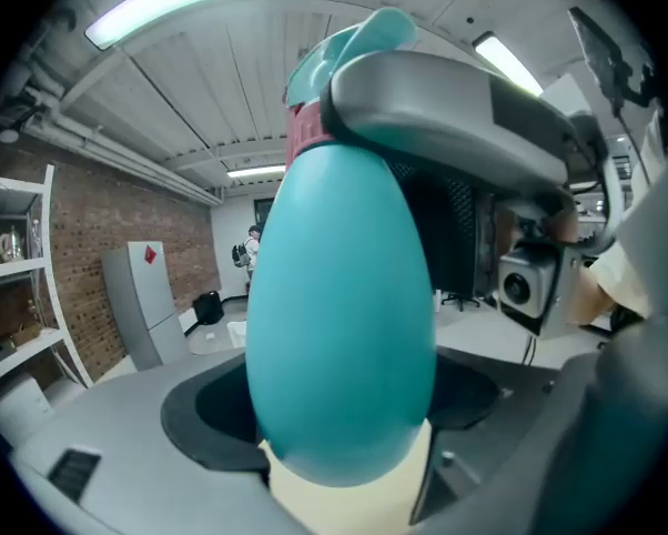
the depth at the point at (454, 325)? That's 207.2 cm.
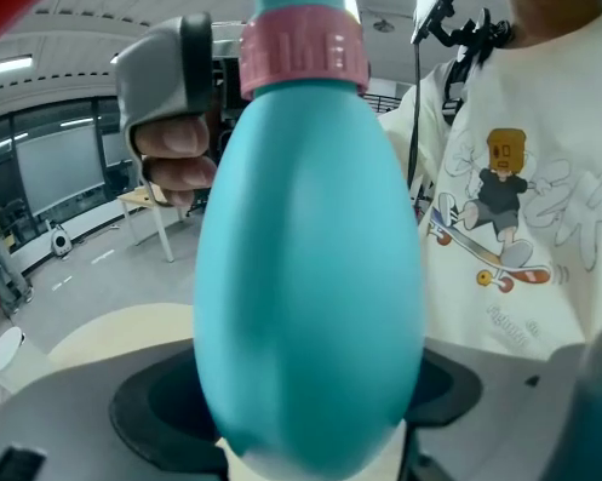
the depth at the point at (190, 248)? That's 233.4 cm.
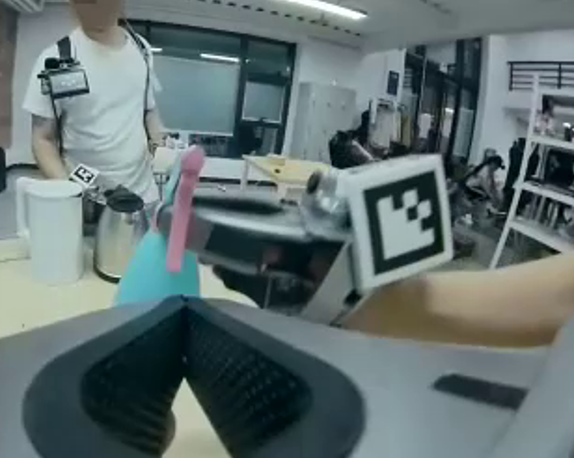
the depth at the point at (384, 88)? That's 571.4 cm.
